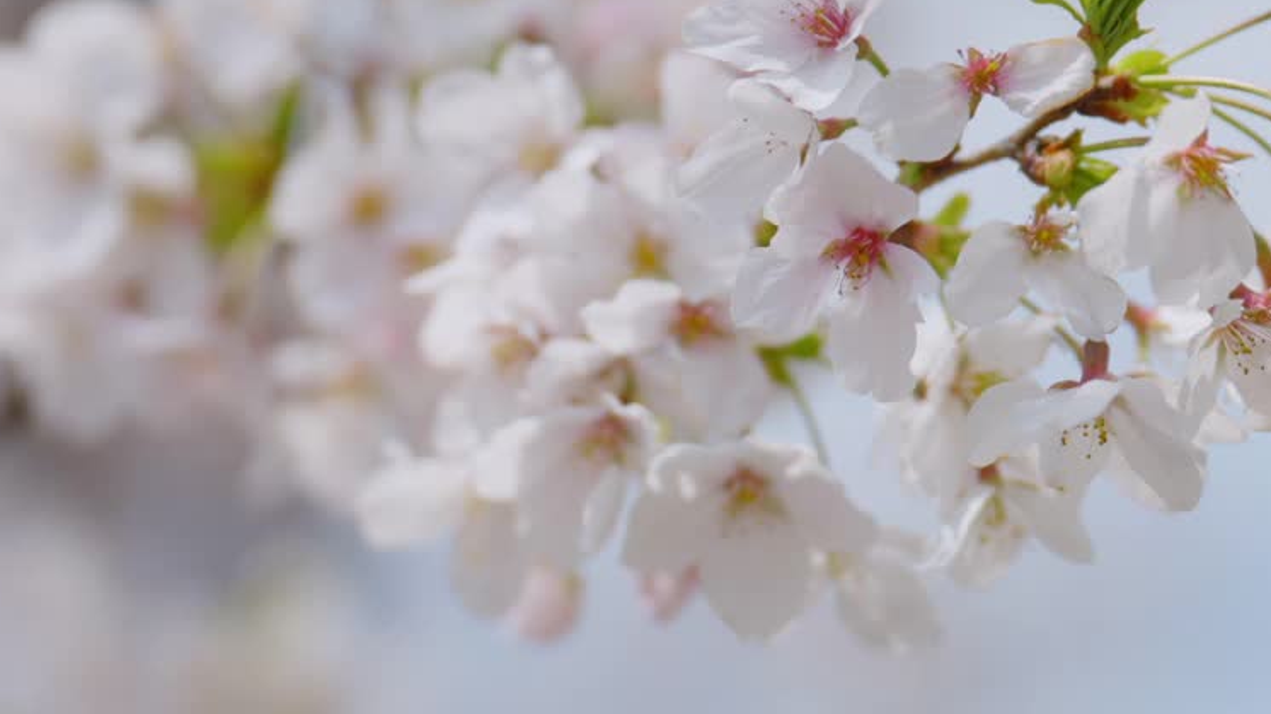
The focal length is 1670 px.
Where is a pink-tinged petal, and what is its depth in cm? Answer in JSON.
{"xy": [878, 326], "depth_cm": 21.9}
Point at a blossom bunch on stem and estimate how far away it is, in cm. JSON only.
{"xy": [893, 299], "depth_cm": 21.9}
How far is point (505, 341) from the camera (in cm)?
25.3
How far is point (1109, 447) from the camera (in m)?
0.220
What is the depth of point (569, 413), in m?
0.237
